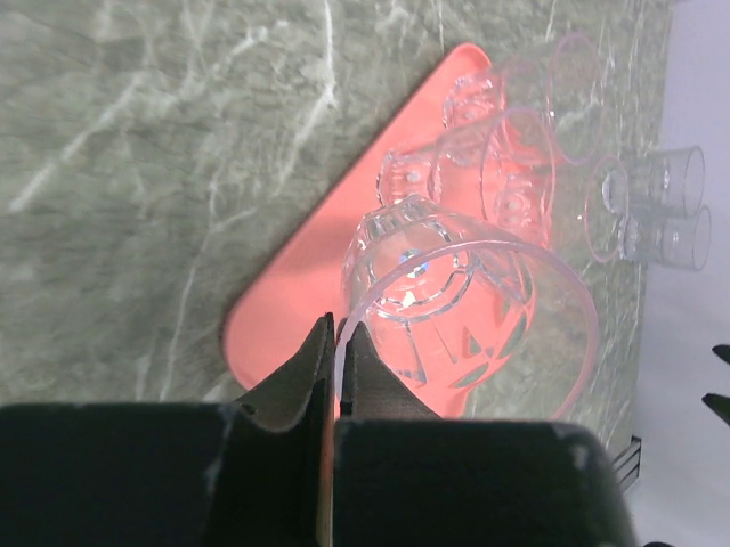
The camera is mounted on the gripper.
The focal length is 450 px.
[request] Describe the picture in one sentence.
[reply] A dark gripper is at the rim of a large clear cup on a salmon-pink tray, with smaller clear cups nearby on a grey-green marble-patterned surface.
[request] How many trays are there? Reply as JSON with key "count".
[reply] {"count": 1}
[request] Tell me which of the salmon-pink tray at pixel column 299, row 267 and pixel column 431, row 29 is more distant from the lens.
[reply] pixel column 431, row 29
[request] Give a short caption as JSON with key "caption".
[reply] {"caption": "Gripper at the rim of a clear cup on a pink tray"}
